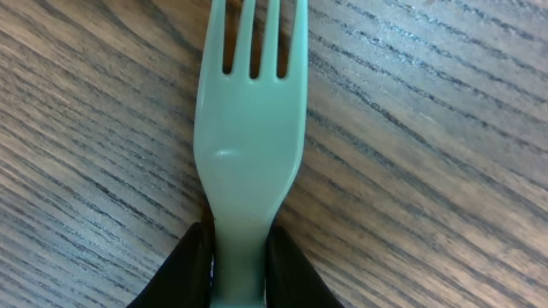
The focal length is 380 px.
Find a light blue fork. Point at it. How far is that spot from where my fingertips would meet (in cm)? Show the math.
Where the fingertips would meet: pixel (237, 239), depth ≈ 9.5 cm
Light blue fork: pixel (251, 110), depth ≈ 8.7 cm
Ahead = object depth - fingertip depth = 8.7 - 9.5 = -0.8 cm
Right of the fingertips ≈ 0.3 cm
Down from the fingertips ≈ -3.3 cm
Straight-line distance = sqrt(ahead^2 + right^2 + down^2) = sqrt((-0.8)^2 + 0.3^2 + (-3.3)^2) = 3.4 cm
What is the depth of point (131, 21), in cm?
8.9
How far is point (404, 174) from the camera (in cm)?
9.3
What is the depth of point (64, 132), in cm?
9.4
